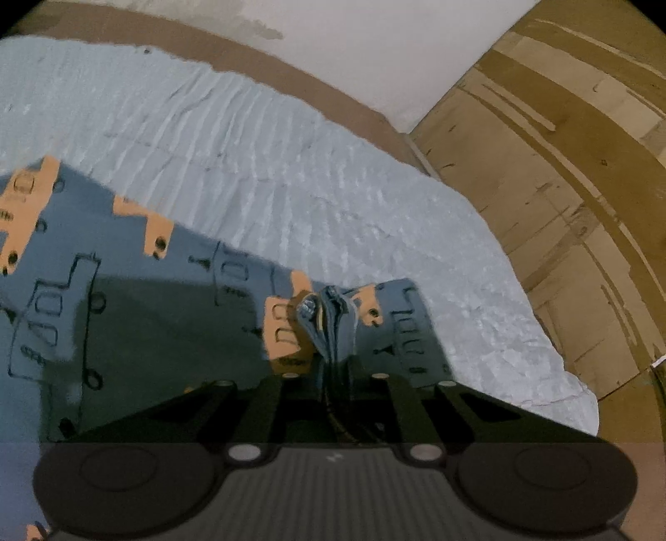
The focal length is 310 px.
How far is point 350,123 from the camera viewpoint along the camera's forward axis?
2.693 ft

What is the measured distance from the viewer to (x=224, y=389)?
0.284 ft

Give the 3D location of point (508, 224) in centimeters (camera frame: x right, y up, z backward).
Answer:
(52.3, 19.5, -82.6)

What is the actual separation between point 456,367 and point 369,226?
0.578ft

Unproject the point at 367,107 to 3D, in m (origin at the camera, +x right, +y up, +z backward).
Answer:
(0.131, 0.768, -1.152)

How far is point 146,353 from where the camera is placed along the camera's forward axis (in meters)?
0.121

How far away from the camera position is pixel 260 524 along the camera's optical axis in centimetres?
3.9

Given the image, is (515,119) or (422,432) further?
(515,119)

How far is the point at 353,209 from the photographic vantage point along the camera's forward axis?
0.336m

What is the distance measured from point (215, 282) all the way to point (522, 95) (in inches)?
48.14

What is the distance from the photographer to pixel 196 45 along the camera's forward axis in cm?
61.1

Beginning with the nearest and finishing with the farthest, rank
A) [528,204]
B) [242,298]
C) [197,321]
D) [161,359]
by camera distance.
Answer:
[161,359]
[197,321]
[242,298]
[528,204]

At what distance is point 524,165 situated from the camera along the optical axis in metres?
0.797

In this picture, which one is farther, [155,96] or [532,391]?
[532,391]

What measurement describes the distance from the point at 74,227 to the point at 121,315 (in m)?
0.065

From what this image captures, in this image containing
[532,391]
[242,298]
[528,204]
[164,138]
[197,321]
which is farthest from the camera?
[528,204]

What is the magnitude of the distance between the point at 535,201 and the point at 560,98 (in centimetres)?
42.3

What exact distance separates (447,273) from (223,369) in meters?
0.330

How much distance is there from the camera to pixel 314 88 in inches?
34.91

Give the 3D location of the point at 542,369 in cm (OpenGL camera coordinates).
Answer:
(32.3, -12.8, -39.6)

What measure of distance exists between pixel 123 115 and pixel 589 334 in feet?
3.057

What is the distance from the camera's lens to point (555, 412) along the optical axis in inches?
13.16

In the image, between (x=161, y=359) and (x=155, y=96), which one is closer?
(x=161, y=359)
